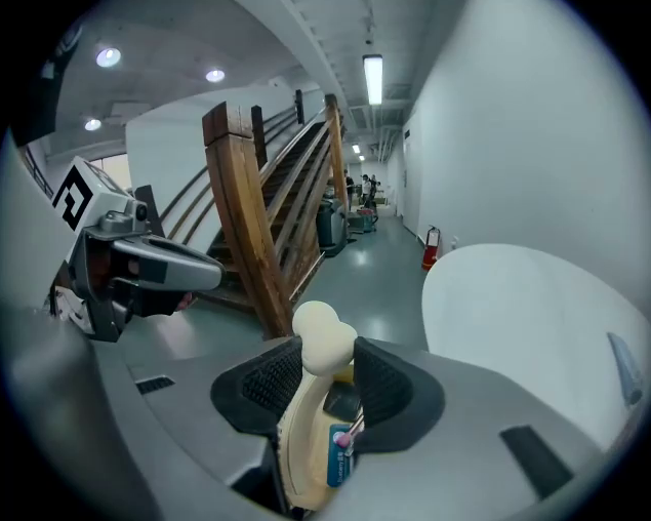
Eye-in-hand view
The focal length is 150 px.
Tell me the distance between the point at (272, 137) and the knob @ (323, 332). (Unit: m)
~4.062m

Is the point at (320, 245) more in the foreground than the knob @ (323, 332)? Answer yes or no.
no

I'm trying to figure out if the point at (272, 137) or the point at (299, 179) is closer to the camera. Which?
the point at (299, 179)

